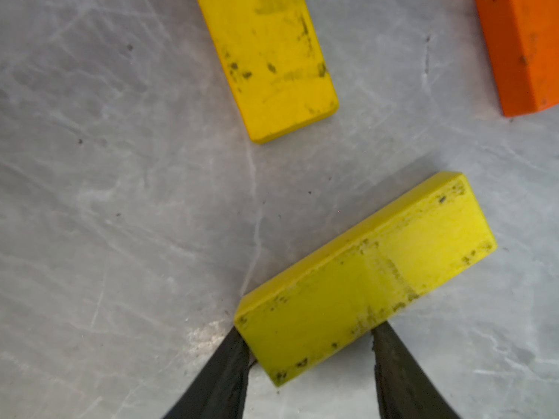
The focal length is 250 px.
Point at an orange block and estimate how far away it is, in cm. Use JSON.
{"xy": [540, 12], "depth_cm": 8.0}
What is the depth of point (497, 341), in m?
0.107
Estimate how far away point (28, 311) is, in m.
0.092
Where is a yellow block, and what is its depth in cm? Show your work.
Pixel: (398, 255)
Endpoints: (251, 349), (477, 204)
Size in the image = sqrt((477 - 251)**2 + (349 - 204)**2) = 269 px
True size ~ 8.8 cm
Distance = focal length * true size / size in the image = 250 * 8.8 / 269 = 8.2 cm
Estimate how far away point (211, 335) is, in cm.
9.8
